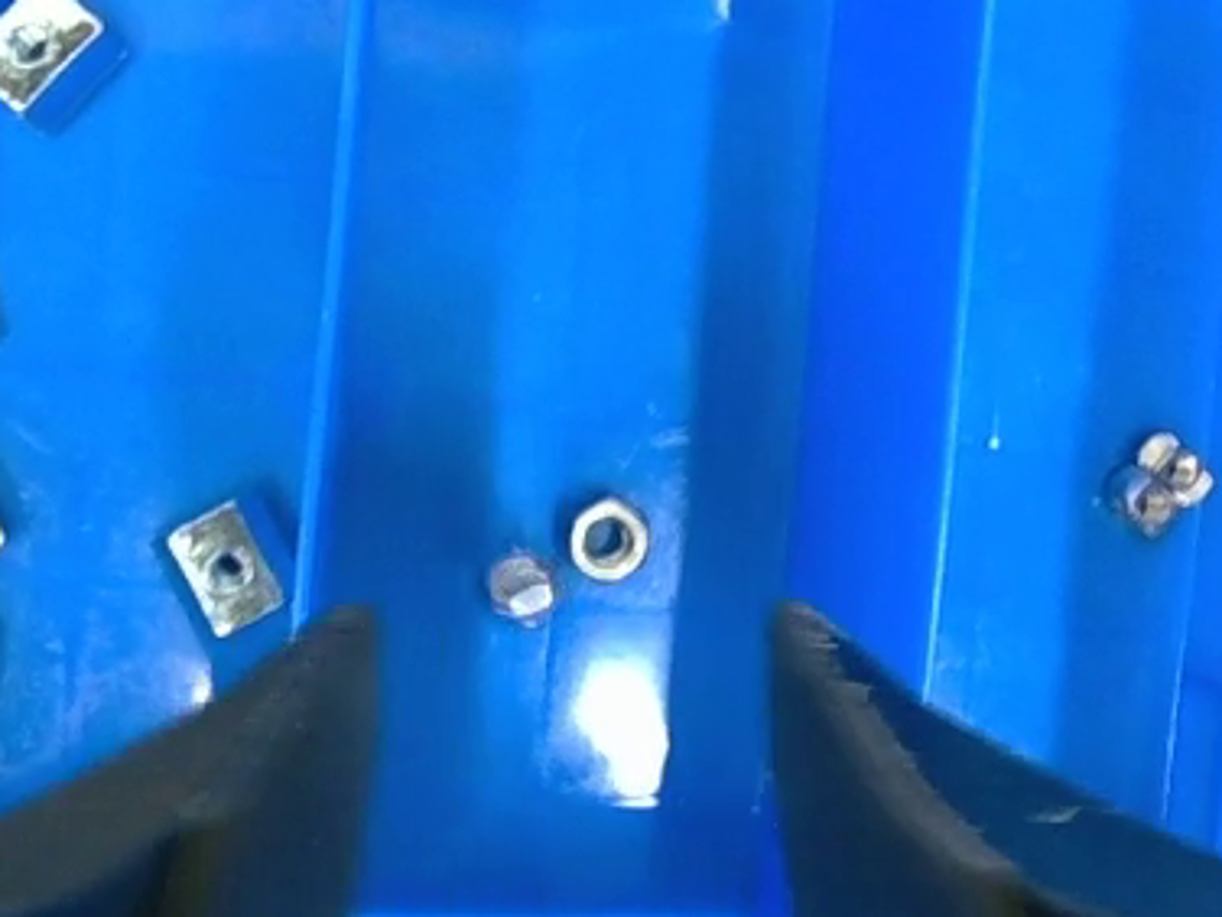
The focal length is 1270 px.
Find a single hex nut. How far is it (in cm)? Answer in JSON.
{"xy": [606, 538], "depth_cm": 21.9}
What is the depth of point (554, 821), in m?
0.222
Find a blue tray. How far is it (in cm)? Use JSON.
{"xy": [901, 180], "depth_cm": 18.8}
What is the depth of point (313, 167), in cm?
20.7
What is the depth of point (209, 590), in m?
0.205
